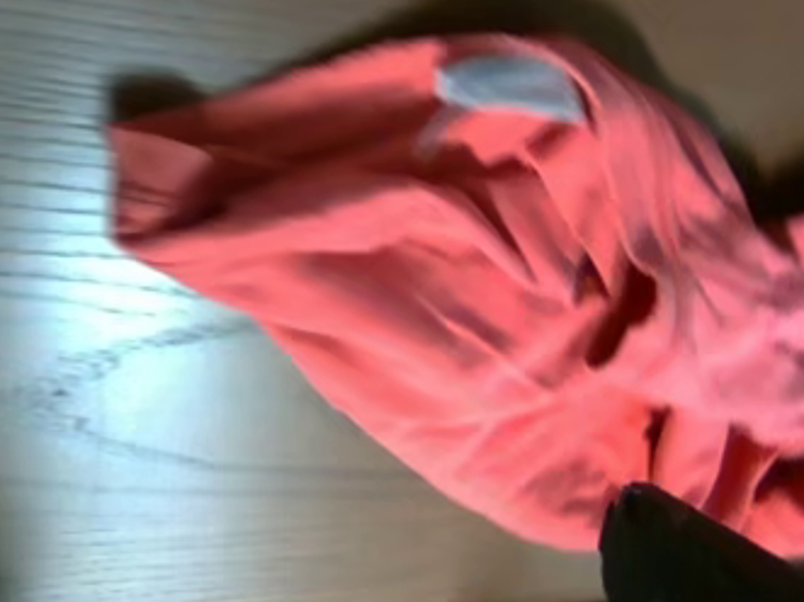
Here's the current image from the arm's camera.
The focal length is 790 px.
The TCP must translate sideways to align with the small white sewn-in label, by five centimetres right.
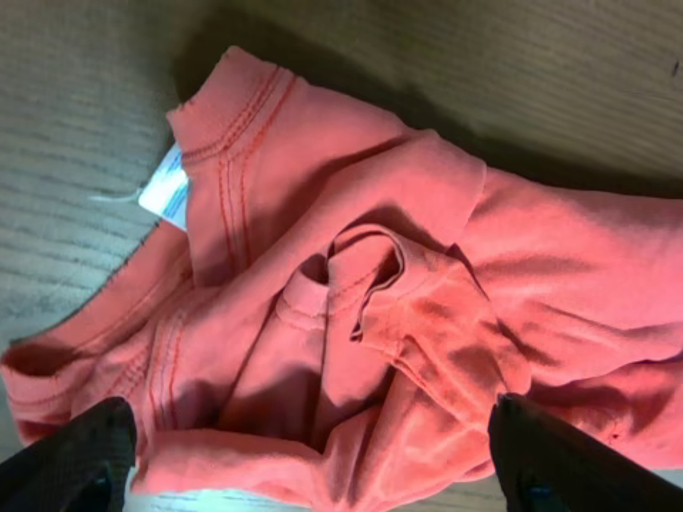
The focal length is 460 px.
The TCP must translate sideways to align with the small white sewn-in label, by five centimetres left.
